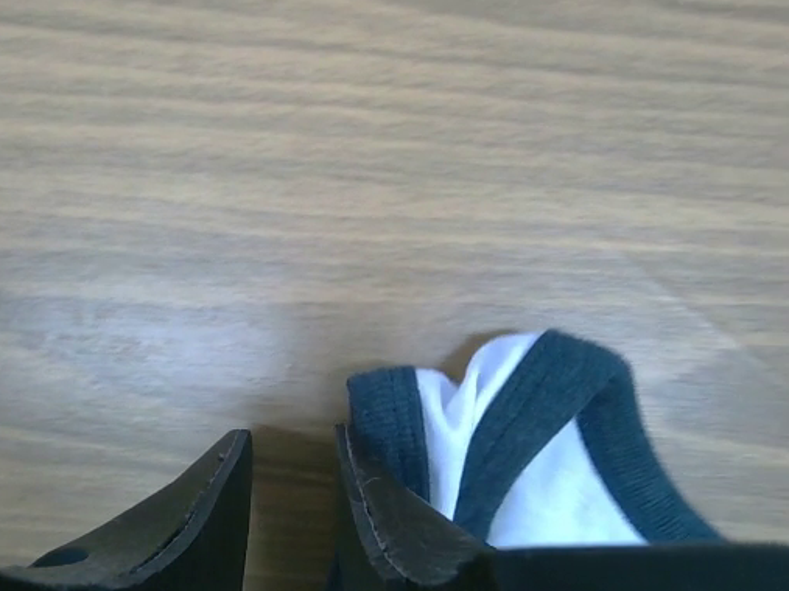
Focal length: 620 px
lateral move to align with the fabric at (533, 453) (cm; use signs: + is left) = -5.9
